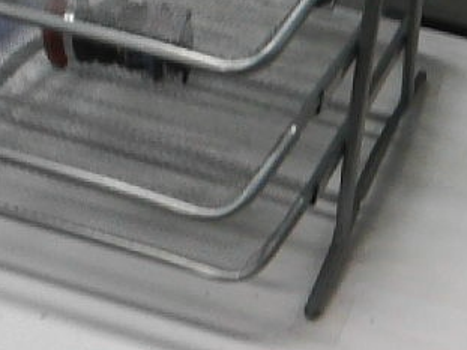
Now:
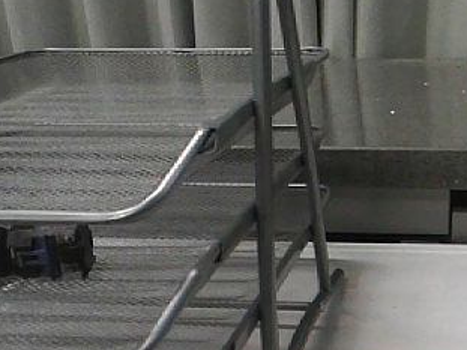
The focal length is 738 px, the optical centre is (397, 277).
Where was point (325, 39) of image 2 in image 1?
out of view
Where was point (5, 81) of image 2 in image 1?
out of view
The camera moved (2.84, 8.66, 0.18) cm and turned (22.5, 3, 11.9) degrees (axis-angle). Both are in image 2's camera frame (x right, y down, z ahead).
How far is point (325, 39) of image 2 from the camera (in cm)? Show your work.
Same point in image 1: out of view, so can't triangulate
Depth ~ 133.7 cm
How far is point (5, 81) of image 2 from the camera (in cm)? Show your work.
Same point in image 1: out of view, so can't triangulate
Depth ~ 57.7 cm
